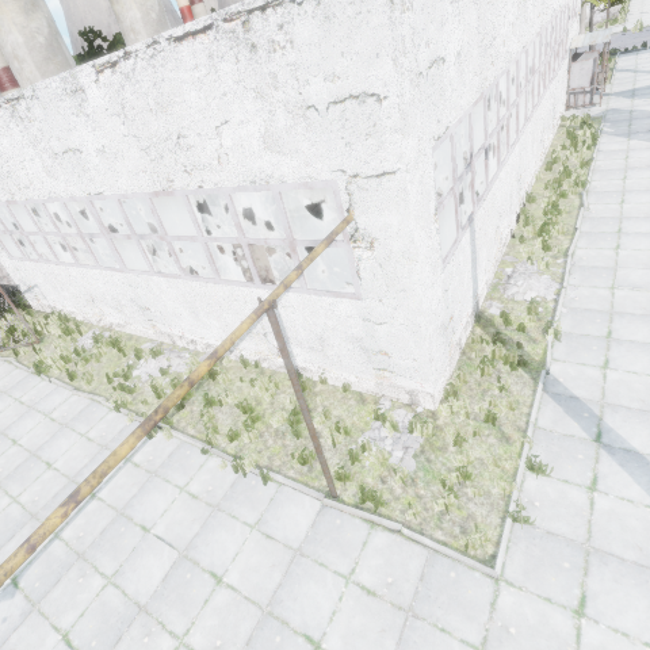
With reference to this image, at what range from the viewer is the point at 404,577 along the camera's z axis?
718 centimetres

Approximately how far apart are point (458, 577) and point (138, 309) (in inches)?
443

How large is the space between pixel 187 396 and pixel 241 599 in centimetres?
537

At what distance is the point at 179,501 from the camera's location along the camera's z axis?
905cm

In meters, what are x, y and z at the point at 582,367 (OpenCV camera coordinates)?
(5.37, 0.85, 9.79)

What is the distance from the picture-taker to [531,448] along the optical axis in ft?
27.8

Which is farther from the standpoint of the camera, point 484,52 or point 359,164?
point 484,52

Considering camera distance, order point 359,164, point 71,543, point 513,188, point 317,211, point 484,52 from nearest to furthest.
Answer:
point 359,164
point 71,543
point 484,52
point 513,188
point 317,211

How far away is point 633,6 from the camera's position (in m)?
45.3

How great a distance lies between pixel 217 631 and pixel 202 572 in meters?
1.03

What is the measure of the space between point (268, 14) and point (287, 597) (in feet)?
29.5

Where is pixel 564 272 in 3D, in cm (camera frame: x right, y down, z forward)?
(648, -149, 1253)

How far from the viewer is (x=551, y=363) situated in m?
10.0

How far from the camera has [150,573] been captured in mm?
7906

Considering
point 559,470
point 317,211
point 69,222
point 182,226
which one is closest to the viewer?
point 559,470

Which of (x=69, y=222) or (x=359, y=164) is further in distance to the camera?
(x=69, y=222)

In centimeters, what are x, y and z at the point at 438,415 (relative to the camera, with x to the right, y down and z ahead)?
(232, 186, 953)

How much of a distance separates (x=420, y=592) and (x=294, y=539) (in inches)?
87.4

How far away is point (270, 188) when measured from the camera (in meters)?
8.02

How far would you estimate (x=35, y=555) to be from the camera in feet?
28.5

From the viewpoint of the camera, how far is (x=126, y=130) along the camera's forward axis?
8806mm

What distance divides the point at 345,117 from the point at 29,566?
10.4 metres

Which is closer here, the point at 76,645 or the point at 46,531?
the point at 46,531
